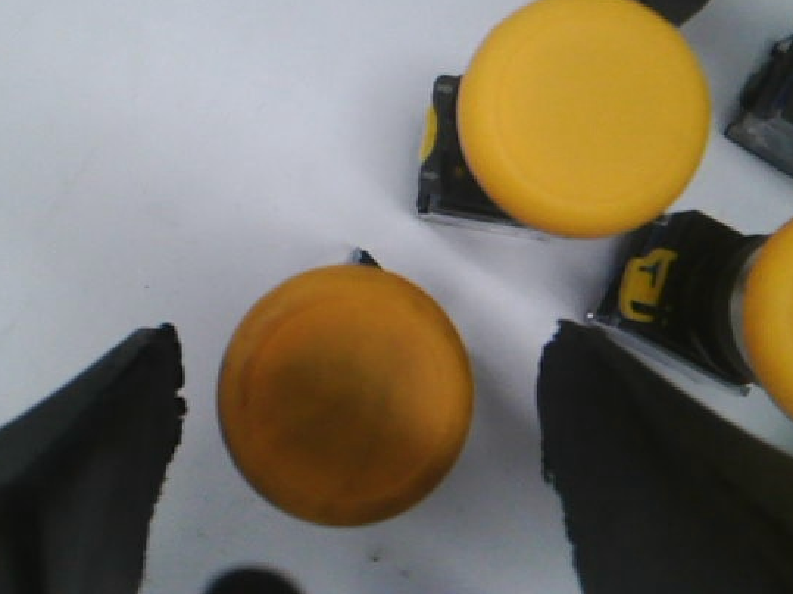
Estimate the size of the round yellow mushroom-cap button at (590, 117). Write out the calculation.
Actual span: about 3.8 cm
Edges: (473, 58), (695, 170)
Apparent span = sqrt((695 - 473)^2 + (170 - 58)^2) = 249 px
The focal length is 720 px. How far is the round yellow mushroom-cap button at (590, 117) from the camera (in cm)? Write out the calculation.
Depth = focal length * actual span / apparent span = 720 * 3.8 / 249 = 11.0 cm
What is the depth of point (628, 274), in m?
0.147
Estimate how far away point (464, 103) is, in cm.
11.2
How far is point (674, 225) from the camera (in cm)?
15.5
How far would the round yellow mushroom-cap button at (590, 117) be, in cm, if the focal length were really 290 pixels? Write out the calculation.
Depth = focal length * actual span / apparent span = 290 * 3.8 / 249 = 4.4 cm
